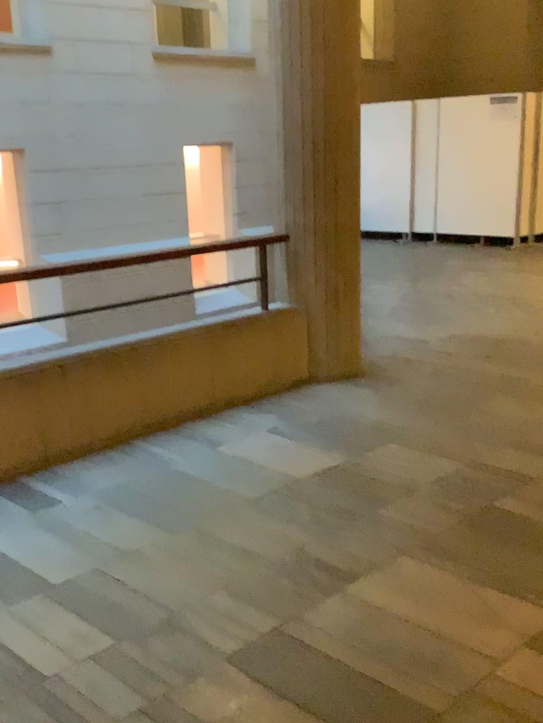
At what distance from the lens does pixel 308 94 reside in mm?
5012

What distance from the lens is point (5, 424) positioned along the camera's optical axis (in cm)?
389

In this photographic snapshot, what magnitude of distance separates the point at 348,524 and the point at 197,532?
0.60 m

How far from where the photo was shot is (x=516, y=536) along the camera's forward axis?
126 inches

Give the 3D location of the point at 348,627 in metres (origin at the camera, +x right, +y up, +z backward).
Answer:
(0.24, -0.82, -2.60)

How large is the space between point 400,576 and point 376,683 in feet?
2.05

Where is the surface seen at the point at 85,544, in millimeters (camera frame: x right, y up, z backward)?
(-714, -702, -3230)

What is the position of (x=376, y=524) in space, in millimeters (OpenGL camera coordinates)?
(412, -640, -3322)

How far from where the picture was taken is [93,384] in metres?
4.23

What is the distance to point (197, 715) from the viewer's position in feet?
7.29

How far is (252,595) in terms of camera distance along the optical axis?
281 centimetres

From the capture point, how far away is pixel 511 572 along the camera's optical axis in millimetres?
2926

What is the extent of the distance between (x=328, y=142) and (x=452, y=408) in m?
1.70

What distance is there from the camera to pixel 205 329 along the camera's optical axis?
188 inches

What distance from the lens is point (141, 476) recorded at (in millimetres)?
3863
